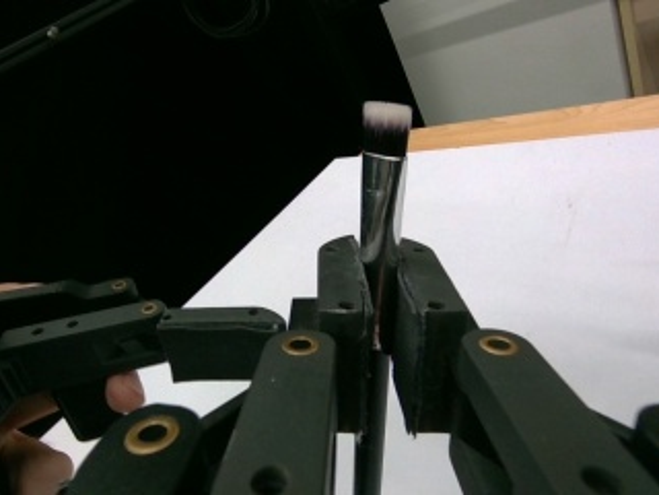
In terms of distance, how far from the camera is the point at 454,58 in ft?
5.111

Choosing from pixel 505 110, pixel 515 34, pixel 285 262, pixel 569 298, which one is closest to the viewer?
pixel 569 298

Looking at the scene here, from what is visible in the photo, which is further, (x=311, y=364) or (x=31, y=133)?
(x=31, y=133)

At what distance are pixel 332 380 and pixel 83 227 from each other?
1.219m

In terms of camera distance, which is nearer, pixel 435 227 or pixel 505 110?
pixel 435 227

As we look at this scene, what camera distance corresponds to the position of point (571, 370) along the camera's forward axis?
0.764 ft

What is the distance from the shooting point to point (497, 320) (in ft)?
0.923

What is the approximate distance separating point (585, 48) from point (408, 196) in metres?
1.191

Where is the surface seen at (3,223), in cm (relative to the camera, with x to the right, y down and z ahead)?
(-73.8, -5.4, 101.0)

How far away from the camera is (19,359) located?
0.137 m

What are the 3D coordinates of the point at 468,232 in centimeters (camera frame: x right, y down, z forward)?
(11.4, -1.3, 36.5)

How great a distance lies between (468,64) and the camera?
5.047 feet

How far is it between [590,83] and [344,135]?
80.0 centimetres

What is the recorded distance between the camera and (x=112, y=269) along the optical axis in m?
1.172

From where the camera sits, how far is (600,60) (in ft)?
4.229

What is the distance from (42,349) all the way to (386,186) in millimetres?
118

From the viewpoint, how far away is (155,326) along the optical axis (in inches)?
5.18
